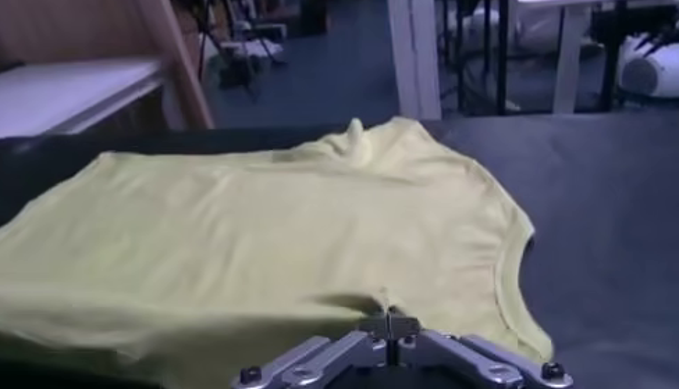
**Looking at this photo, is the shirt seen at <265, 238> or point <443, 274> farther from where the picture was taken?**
shirt seen at <265, 238>

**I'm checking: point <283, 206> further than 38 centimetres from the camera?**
Yes

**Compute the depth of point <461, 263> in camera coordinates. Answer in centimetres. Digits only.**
37.2

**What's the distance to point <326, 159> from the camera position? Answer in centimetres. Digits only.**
56.8

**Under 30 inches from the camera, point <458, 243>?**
Yes

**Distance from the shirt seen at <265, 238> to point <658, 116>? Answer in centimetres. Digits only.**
49.0

